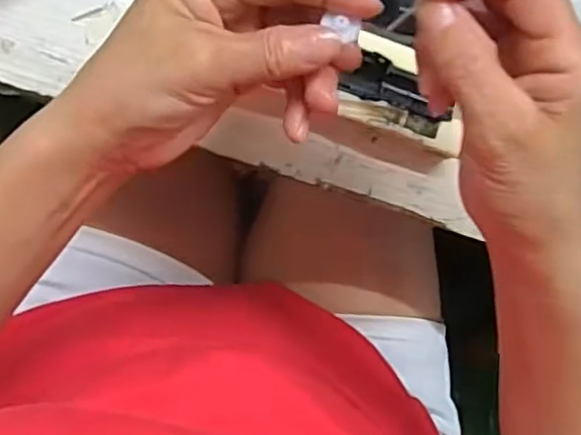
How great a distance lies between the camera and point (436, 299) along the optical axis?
50.5 cm

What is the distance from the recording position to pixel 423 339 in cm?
48.6

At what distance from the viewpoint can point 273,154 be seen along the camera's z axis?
1.167ft

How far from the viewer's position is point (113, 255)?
0.47 meters

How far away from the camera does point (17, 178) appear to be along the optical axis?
260mm

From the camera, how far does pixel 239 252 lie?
0.53m

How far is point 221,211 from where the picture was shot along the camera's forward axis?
1.803 ft

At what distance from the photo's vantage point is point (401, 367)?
1.508 feet

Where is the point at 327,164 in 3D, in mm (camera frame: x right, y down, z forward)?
(21, -30, 361)

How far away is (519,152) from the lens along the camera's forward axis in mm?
220
